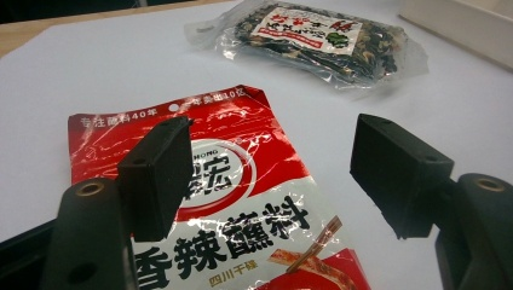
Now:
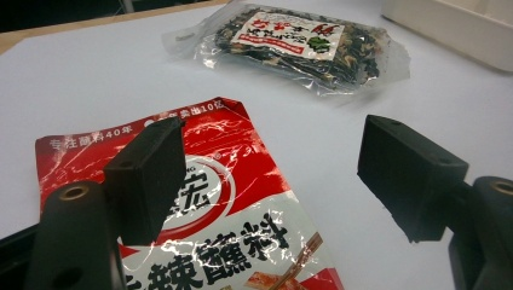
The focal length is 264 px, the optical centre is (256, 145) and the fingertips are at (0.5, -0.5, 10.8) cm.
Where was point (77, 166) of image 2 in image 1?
[105, 144]
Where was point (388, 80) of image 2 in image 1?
[406, 76]
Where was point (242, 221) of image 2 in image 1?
[264, 202]
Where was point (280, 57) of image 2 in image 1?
[299, 50]
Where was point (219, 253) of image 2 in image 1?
[242, 230]
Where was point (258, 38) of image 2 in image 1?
[277, 31]
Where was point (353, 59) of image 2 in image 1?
[371, 55]
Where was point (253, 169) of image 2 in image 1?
[273, 155]
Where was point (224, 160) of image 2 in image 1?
[245, 145]
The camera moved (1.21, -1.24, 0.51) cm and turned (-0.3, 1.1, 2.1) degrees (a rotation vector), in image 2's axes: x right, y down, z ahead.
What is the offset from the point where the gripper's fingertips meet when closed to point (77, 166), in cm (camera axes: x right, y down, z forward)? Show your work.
Same point in image 1: (105, 144)
Lens distortion: small
Corrected for the turn = (105, 144) rotated by (0.3, -1.1, -2.1) degrees = (98, 148)
Shift in x = 98 - 77 = 21 px
Pixels from centre = 98 - 256 = -158 px
Depth = (focal length * move right - pixels from centre * move ahead) / shift = (264 * 1.21 - (-158) * 0.51) / 21 = (319.44 - (-80.58)) / 21 = 400.02 / 21 = 19.0 cm
Right of the camera = (x - centre x) * depth / focal length = (77 - 256) * 19.0 / 264 = -12.9 cm
Down from the camera = (y - centre y) * depth / focal length = (166 - 145) * 19.0 / 264 = 1.5 cm
Offset = (right, down, depth) - fingertips = (-12.9, 1.5, 19.0) - (0.5, -0.5, 10.8) = (-13.4, 2.0, 8.2) cm
Between the fingers? no
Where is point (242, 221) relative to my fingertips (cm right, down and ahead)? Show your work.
Same point in image 1: (264, 202)
Lens distortion: small
Corrected for the turn = (264, 202) rotated by (0.3, -1.1, -2.1) degrees = (261, 200)
Shift in y = 200 - 221 = -21 px
Pixels from centre = 200 - 145 = 55 px
Depth = (focal length * move down - pixels from centre * move ahead) / shift = (264 * (-1.24) - 55 * 0.51) / (-21) = (-327.36 - 28.05) / (-21) = -355.41 / (-21) = 16.9 cm
Right of the camera = (x - centre x) * depth / focal length = (242 - 256) * 16.9 / 264 = -0.9 cm
Down from the camera = (y - centre y) * depth / focal length = (221 - 145) * 16.9 / 264 = 4.9 cm
Offset = (right, down, depth) - fingertips = (-0.9, 4.9, 16.9) - (0.5, -0.5, 10.8) = (-1.4, 5.4, 6.1) cm
Between the fingers? no
